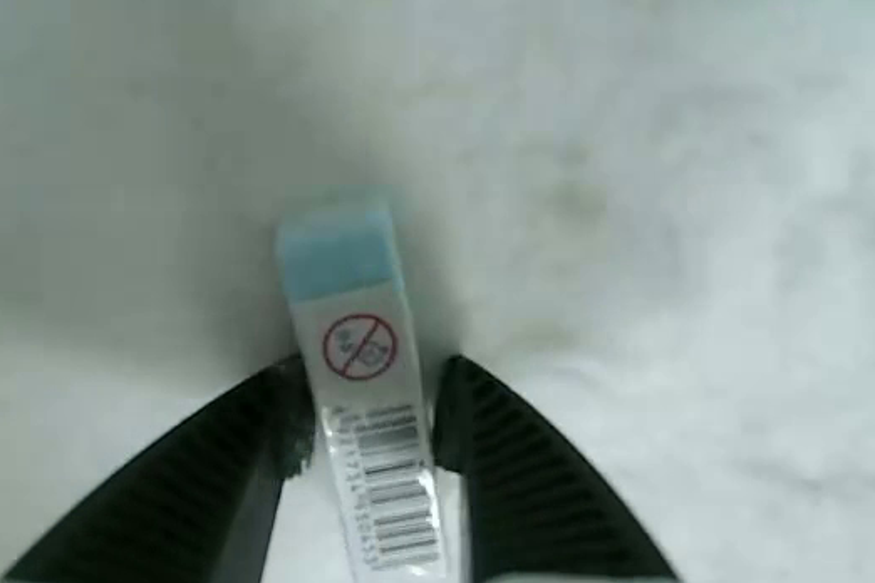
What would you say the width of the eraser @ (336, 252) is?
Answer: about 1.7 cm
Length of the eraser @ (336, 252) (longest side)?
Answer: about 6.8 cm
